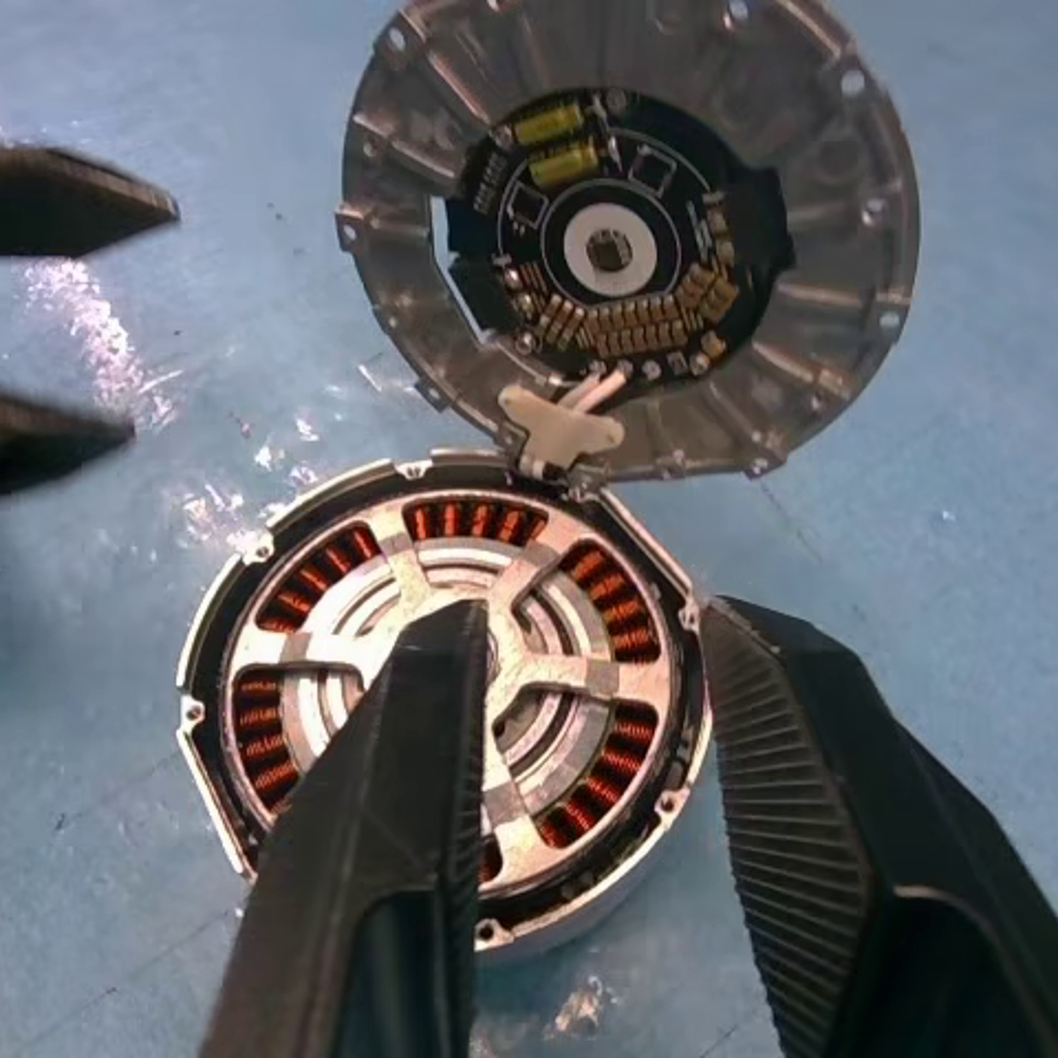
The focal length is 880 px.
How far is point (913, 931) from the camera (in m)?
0.061
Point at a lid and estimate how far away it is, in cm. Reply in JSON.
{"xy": [629, 219], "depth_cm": 14.2}
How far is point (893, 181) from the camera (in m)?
0.120
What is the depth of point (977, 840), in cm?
6.5
